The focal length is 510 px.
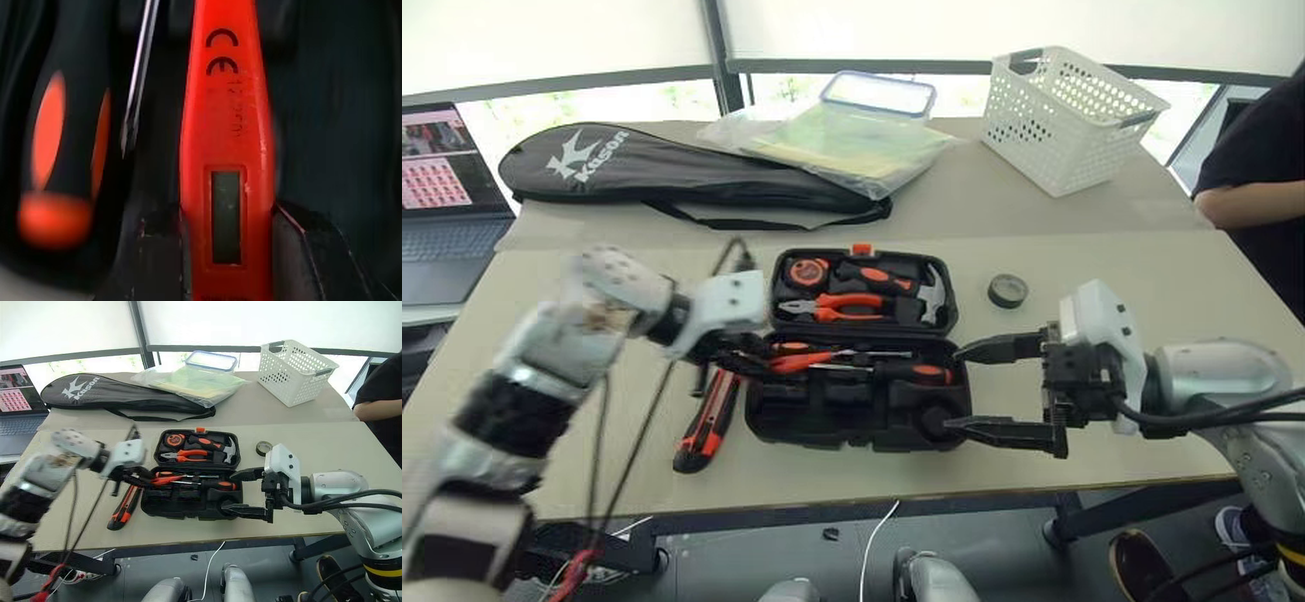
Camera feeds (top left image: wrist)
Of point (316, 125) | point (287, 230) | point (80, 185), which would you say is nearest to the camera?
point (287, 230)

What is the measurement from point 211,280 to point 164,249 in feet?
0.057

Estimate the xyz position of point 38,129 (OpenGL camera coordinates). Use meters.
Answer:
(-0.046, 0.006, -0.143)

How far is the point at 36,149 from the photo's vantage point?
0.141 meters

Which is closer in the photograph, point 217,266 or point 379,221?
point 217,266

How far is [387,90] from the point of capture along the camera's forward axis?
0.166 metres

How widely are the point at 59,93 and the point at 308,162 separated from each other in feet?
0.254

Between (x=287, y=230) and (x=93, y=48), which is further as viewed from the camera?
(x=93, y=48)

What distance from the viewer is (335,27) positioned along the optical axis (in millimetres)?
173

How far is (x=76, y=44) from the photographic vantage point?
0.152m

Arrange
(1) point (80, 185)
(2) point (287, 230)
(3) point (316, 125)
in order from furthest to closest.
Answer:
1. (3) point (316, 125)
2. (1) point (80, 185)
3. (2) point (287, 230)

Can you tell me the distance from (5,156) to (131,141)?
0.120ft

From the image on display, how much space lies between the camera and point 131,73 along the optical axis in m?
0.157

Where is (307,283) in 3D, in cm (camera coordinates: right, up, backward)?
(1.5, -1.8, -6.9)

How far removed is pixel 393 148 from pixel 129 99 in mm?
82

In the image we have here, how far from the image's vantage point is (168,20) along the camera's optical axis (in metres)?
0.163

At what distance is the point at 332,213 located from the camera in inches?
6.07

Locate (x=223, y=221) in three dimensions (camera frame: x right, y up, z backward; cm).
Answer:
(0.4, -1.3, -8.9)

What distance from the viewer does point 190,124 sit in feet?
0.297

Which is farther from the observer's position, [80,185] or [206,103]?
[80,185]

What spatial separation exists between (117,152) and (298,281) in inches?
3.45

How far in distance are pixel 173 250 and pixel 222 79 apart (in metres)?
0.032

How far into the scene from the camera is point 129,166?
15.0 cm
